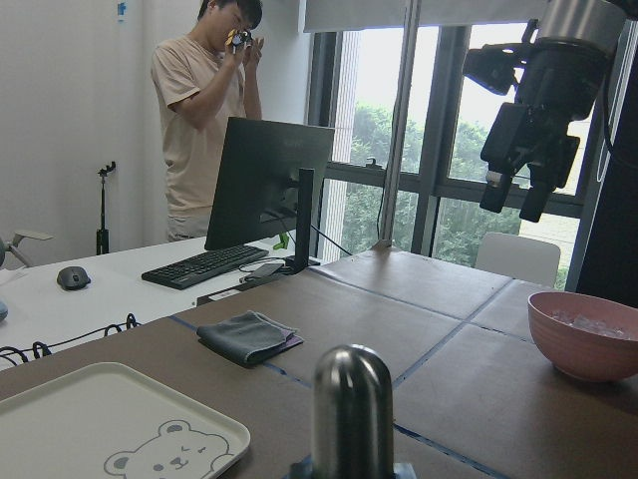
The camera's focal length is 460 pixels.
Prompt: Which of the spot at pixel x=180, y=212 and the spot at pixel x=98, y=259 is the camera farther from?
Response: The spot at pixel x=180, y=212

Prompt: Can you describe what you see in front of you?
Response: A brown-topped table holds a tray with a bear drawing, a folded grey cloth and a pink bowl, with a robot arm above, while a man stands behind a white desk with a monitor near large windows.

Prompt: Depth of the monitor at x=268, y=185 from the viewer?
Response: 122 centimetres

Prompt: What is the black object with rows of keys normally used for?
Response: Typing on a computer

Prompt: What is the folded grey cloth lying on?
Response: The brown-topped table

